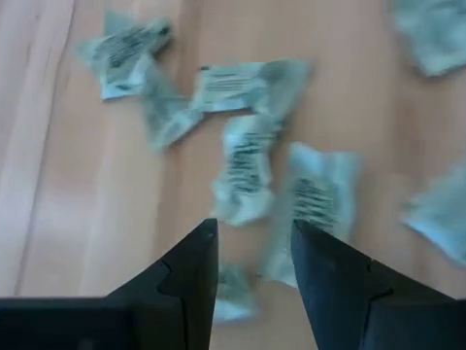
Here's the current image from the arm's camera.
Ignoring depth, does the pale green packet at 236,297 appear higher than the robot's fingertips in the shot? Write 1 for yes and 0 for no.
0
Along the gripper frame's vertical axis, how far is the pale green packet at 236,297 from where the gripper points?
down 39 mm
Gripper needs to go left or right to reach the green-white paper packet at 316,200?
right
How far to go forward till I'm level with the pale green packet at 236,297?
13 mm
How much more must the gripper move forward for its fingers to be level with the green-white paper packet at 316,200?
21 mm
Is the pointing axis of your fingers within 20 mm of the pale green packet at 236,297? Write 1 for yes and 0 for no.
0
